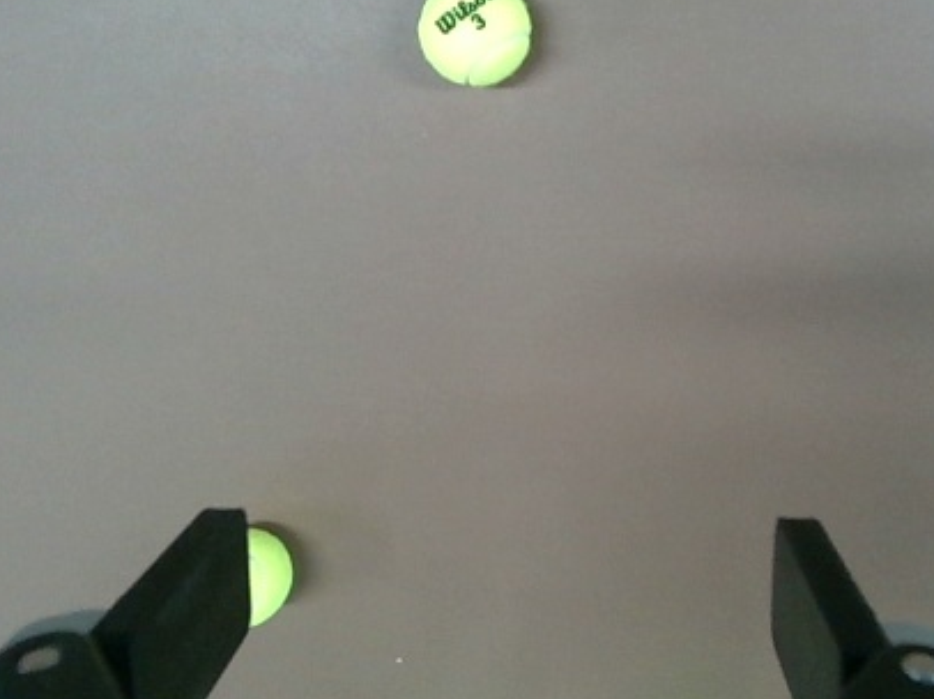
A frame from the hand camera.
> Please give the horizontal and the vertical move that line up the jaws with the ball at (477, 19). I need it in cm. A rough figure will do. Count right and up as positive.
[-4, 15]
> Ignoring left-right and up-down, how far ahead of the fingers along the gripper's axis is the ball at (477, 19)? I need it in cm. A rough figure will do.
38
